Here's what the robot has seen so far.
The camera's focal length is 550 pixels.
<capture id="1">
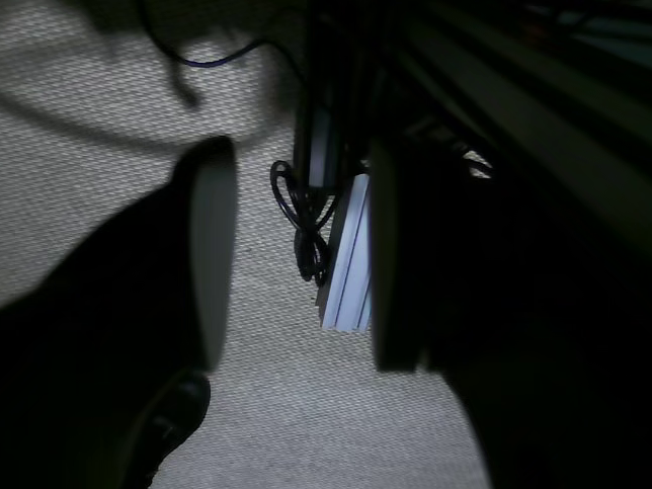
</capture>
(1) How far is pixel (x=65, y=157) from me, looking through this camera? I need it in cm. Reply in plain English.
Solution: Its depth is about 63.4 centimeters.
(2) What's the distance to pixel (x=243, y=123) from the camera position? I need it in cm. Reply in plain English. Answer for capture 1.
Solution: About 61.8 centimeters.
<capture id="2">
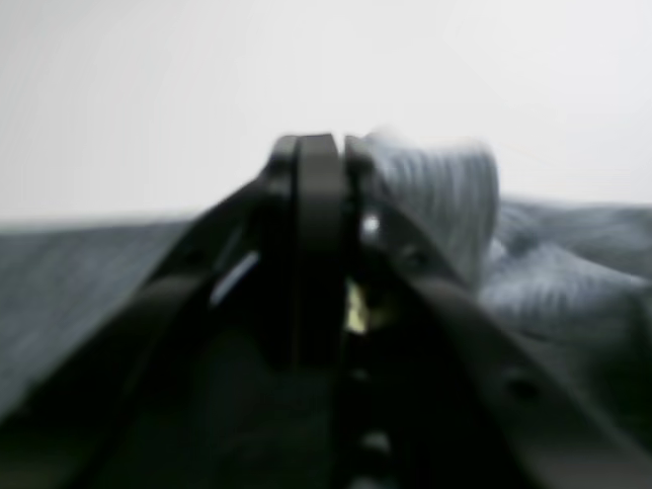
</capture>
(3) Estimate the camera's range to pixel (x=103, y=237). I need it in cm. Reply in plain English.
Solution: The camera is 25.0 centimeters from pixel (x=103, y=237).
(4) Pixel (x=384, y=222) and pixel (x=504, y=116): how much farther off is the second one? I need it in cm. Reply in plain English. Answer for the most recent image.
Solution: Approximately 15.4 centimeters.
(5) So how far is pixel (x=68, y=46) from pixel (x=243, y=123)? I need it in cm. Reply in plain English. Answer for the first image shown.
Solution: Estimated: 20.1 centimeters.
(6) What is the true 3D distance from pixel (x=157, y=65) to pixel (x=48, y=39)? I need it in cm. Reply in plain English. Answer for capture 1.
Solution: Roughly 11.7 centimeters in a straight line.
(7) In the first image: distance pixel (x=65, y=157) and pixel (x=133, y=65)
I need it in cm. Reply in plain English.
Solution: It comes to 14.3 centimeters.
